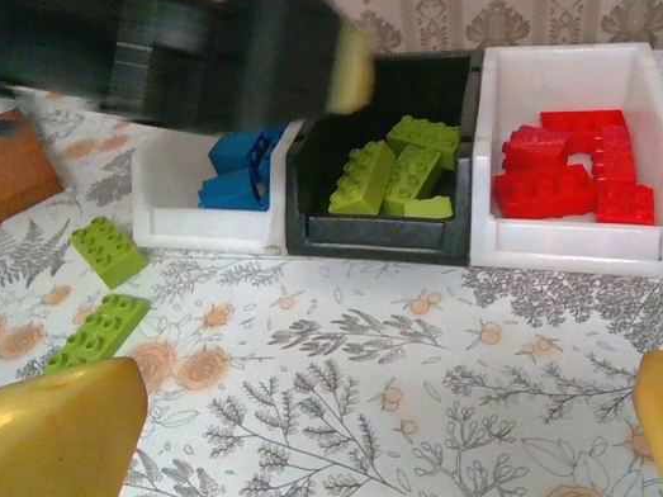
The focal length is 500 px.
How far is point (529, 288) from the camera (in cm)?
31.2
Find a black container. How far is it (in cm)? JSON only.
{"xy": [424, 85], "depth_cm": 41.7}
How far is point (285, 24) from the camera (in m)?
0.17
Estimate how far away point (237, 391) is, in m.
0.29
